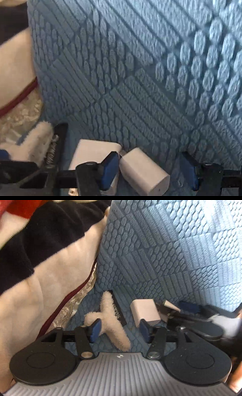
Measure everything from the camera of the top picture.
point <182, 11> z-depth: 0.083 m
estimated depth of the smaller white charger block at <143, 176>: 0.142 m
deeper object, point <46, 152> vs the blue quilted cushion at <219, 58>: point <46, 152>
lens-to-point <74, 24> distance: 0.140 m
